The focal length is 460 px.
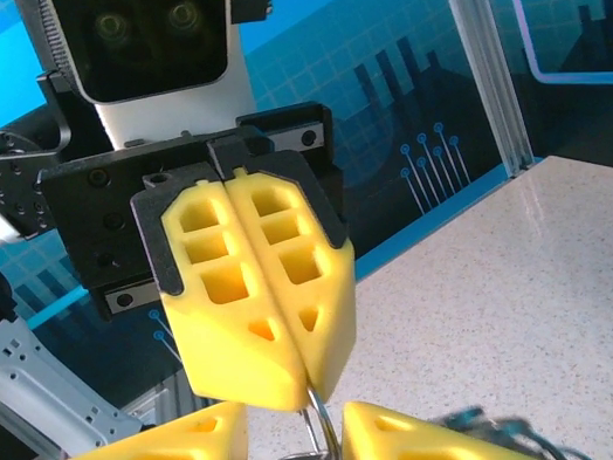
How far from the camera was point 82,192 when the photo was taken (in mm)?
136

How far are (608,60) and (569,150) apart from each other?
0.185 meters

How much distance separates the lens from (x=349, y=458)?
8.3cm

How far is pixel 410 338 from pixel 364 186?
1.023 feet

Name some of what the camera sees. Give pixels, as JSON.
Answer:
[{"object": "keyring", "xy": [319, 428]}]

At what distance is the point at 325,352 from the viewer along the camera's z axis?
0.102 m

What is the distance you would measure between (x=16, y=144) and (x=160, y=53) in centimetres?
15.2

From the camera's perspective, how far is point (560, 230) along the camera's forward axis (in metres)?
0.669

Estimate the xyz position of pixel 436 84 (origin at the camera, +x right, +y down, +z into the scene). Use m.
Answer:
(0.229, -0.255, 0.828)

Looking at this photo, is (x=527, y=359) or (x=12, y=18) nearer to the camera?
(x=527, y=359)

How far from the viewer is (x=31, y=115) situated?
0.243 metres

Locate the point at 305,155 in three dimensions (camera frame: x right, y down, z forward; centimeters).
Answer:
(0.0, -2.8, 17.4)

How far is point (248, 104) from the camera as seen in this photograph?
15.9 cm

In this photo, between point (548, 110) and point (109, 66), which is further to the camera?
point (548, 110)

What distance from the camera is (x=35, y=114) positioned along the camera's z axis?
0.800 ft

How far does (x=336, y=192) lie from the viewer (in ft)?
0.586

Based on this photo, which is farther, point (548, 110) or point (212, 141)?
point (548, 110)

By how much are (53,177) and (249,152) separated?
58 mm
